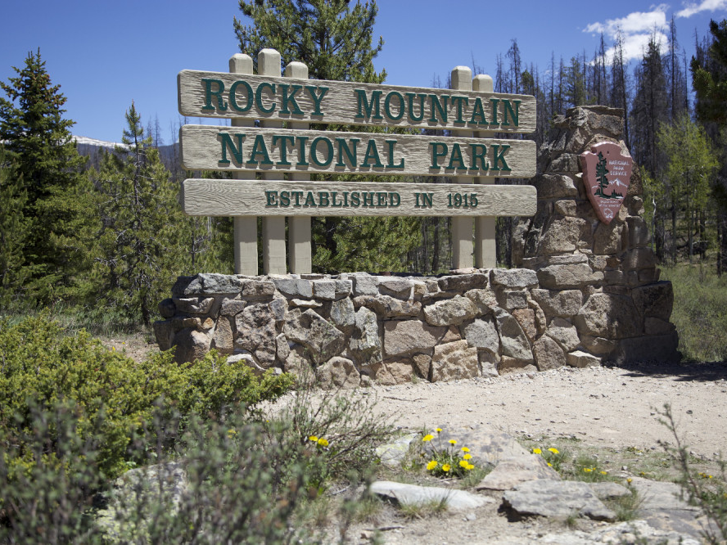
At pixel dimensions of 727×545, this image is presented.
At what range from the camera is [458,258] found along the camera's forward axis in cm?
676

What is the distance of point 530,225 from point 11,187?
30.3ft

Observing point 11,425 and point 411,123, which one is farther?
point 411,123

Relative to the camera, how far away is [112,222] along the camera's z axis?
1240cm

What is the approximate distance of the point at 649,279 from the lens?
288 inches

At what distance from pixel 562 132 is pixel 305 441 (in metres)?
5.43

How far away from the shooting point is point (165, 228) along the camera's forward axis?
38.0ft

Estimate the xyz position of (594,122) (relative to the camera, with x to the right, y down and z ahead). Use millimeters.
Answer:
(2704, -1757, 7128)

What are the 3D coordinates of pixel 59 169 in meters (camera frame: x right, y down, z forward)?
(-6.24, -2.11, 12.43)

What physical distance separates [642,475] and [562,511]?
1106mm

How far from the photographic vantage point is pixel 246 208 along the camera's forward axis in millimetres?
5700

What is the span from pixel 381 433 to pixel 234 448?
1354 mm

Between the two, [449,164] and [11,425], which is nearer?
[11,425]

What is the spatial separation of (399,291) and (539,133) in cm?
3192

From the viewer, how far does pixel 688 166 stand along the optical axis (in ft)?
77.8

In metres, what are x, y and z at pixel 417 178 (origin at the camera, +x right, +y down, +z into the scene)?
(2.02, -3.48, 22.58)

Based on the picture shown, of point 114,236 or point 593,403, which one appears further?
point 114,236

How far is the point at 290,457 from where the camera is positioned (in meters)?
3.17

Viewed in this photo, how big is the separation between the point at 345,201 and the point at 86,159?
9.02 m

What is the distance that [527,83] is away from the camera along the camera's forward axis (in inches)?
1230

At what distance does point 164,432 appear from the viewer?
2910 mm

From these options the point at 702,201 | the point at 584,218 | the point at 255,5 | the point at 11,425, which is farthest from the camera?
the point at 702,201

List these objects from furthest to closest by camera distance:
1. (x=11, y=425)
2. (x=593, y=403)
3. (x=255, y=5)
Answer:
(x=255, y=5) → (x=593, y=403) → (x=11, y=425)
